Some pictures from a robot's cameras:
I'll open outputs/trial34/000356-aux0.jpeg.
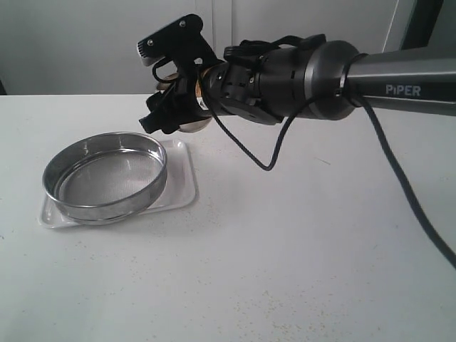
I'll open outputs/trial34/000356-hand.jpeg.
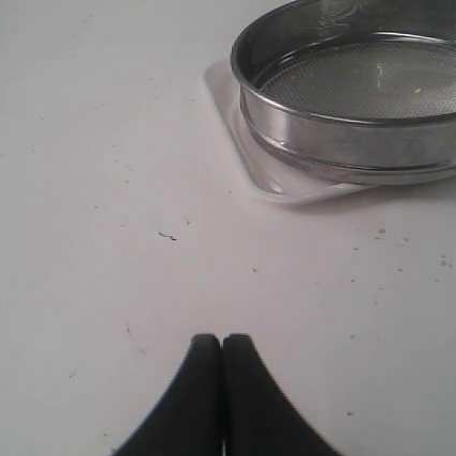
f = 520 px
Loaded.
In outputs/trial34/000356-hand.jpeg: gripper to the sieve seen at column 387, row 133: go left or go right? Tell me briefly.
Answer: Should be right.
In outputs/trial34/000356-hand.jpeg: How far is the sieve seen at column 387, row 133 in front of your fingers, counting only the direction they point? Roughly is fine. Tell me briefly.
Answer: Around 19 cm to go.
